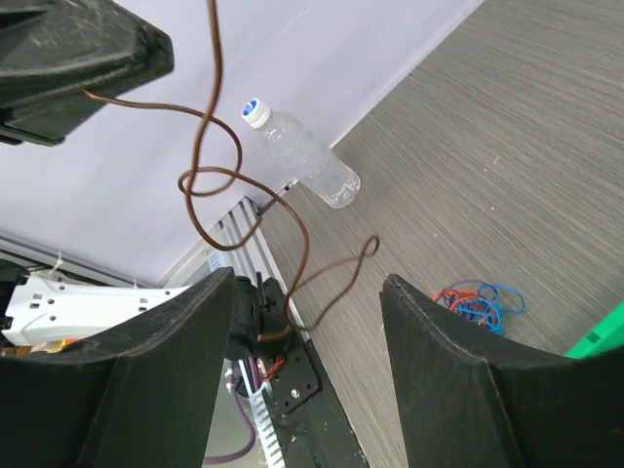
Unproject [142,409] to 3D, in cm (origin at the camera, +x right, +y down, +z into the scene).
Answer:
(-3.2, 3.3, 7.2)

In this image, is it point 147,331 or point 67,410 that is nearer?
point 67,410

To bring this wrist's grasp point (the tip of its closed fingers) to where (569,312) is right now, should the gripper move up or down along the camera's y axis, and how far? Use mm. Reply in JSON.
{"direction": "down", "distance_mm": 57}

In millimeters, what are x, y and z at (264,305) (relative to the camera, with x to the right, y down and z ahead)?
(-72, 107, 567)

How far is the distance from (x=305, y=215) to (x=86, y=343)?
56.0 centimetres

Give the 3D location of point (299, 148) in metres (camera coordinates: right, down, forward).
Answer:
(-0.018, -0.110, 0.497)

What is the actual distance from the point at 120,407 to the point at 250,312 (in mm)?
401

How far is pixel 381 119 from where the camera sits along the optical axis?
622mm

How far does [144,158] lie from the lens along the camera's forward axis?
0.629m

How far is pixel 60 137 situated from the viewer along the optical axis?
0.168 metres

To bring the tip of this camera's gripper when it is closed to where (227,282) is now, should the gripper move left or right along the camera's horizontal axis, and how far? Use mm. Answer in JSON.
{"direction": "left", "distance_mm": 29}

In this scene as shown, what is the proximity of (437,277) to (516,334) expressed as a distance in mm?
105

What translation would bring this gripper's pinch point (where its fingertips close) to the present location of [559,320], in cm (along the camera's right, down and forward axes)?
(23.8, 6.5, 21.3)

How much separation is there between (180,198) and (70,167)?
0.589ft

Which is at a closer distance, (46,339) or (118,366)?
(118,366)

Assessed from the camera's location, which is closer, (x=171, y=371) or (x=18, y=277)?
(x=171, y=371)

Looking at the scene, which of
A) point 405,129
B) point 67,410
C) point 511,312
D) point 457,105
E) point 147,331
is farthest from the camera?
point 405,129

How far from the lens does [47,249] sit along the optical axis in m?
0.661

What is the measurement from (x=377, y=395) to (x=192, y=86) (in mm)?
509

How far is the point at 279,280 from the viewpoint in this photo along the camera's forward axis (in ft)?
1.995

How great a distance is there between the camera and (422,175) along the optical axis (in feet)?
1.729

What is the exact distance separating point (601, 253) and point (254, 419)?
45.7cm

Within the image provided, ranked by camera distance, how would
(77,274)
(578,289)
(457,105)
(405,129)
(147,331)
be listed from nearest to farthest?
1. (147,331)
2. (578,289)
3. (457,105)
4. (405,129)
5. (77,274)

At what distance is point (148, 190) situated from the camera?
2.191 feet

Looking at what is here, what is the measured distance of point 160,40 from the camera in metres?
0.121

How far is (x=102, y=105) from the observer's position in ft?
0.468

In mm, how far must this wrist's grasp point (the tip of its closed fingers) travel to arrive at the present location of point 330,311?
388
